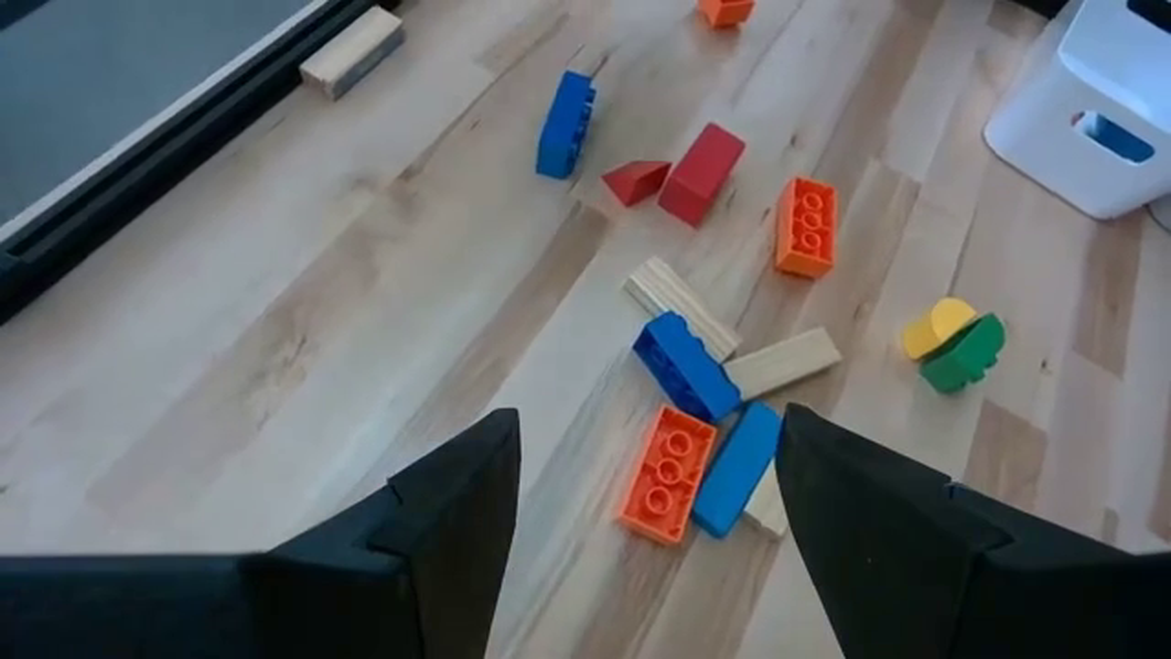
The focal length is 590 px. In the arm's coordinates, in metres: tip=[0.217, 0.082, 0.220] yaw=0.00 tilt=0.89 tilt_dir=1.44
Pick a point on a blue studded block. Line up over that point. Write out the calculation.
Blue studded block: at (698, 385)
Going straight down, the gripper lands at: (546, 591)
Gap right in the image ≈ 0.075 m
Gap up in the image ≈ 0.100 m
Image right, in the arm's axes = (cos(yaw), sin(yaw)) = (cos(0.00), sin(0.00)) = (1.000, 0.000)
Image up, in the arm's axes = (-sin(yaw), cos(yaw)) = (0.000, 1.000)
Move = gap right · image right + gap up · image up = 0.075 · (1.000, 0.000) + 0.100 · (0.000, 1.000) = (0.075, 0.100) m
Goal = tip + move = (0.217, 0.082) + (0.075, 0.100) = (0.292, 0.182) m
Distance to move = √(0.075² + 0.100²) = 0.125 m
Lined up to begin with (within 0.02 m)? 0.125 ≥ 0.02, so no
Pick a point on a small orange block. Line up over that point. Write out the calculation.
Small orange block: at (681, 438)
Going straight down, the gripper lands at: (546, 591)
Gap right in the image ≈ 0.068 m
Gap up in the image ≈ 0.075 m
Image right, in the arm's axes = (cos(yaw), sin(yaw)) = (cos(0.00), sin(0.00)) = (1.000, 0.000)
Image up, in the arm's axes = (-sin(yaw), cos(yaw)) = (0.000, 1.000)
Move = gap right · image right + gap up · image up = 0.068 · (1.000, 0.000) + 0.075 · (0.000, 1.000) = (0.068, 0.075) m
Goal = tip + move = (0.217, 0.082) + (0.068, 0.075) = (0.285, 0.157) m
Distance to move = √(0.068² + 0.075²) = 0.101 m
Lined up to begin with (within 0.02 m)? 0.101 ≥ 0.02, so no
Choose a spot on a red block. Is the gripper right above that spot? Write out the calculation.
Red block: at (701, 172)
Going straight down, the gripper lands at: (546, 591)
Gap right in the image ≈ 0.087 m
Gap up in the image ≈ 0.246 m
Image right, in the arm's axes = (cos(yaw), sin(yaw)) = (cos(0.00), sin(0.00)) = (1.000, 0.000)
Image up, in the arm's axes = (-sin(yaw), cos(yaw)) = (0.000, 1.000)
Move = gap right · image right + gap up · image up = 0.087 · (1.000, 0.000) + 0.246 · (0.000, 1.000) = (0.087, 0.246) m
Goal = tip + move = (0.217, 0.082) + (0.087, 0.246) = (0.304, 0.328) m
Distance to move = √(0.087² + 0.246²) = 0.261 m
Lined up (within 0.02 m)? 0.261 ≥ 0.02, so no
